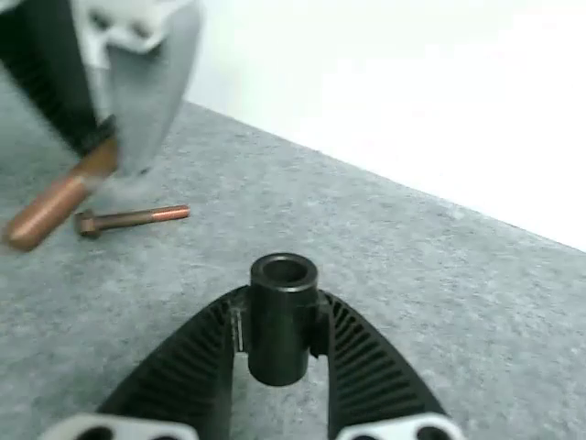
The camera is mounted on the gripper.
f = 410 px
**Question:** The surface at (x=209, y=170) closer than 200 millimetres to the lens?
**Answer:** Nope

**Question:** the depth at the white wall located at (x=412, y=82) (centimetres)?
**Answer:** 39.7 centimetres

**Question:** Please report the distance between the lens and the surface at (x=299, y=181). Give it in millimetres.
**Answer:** 391 millimetres

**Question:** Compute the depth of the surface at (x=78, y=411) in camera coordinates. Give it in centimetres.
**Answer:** 17.3 centimetres

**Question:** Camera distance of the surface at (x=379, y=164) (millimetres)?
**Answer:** 444 millimetres

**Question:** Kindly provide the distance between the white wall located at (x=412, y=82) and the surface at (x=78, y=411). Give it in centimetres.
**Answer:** 36.7 centimetres

